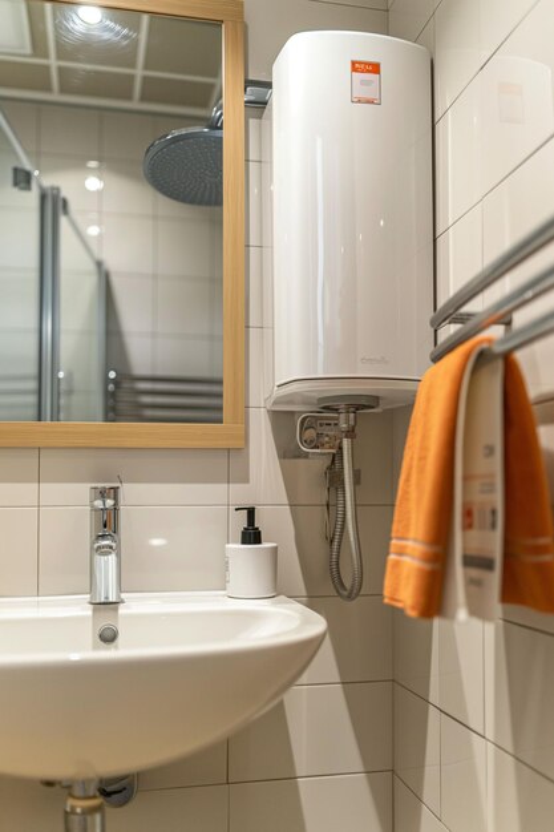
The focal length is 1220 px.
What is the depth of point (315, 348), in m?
2.070
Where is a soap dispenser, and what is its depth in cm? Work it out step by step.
Pixel: (250, 562)
Edges: (250, 505), (251, 597)
Span in pixels = sqrt((251 - 250)^2 + (597 - 505)^2) = 92 px
Actual span: about 16.1 cm
Depth = focal length * actual span / span in pixels = 1220 * 16.1 / 92 = 213.5 cm
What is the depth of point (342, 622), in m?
2.306
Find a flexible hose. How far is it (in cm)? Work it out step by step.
Pixel: (346, 521)
Edges: (344, 439), (347, 600)
Span in pixels = sqrt((347 - 344)^2 + (600 - 439)^2) = 161 px
Actual span: about 28.8 cm
Depth = focal length * actual span / span in pixels = 1220 * 28.8 / 161 = 218.2 cm
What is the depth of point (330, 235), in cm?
208.4
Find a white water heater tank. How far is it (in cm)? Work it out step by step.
Pixel: (347, 218)
Edges: (342, 396), (352, 32)
Span in pixels = sqrt((352 - 342)^2 + (396 - 32)^2) = 364 px
Actual span: about 62.6 cm
Depth = focal length * actual span / span in pixels = 1220 * 62.6 / 364 = 209.8 cm
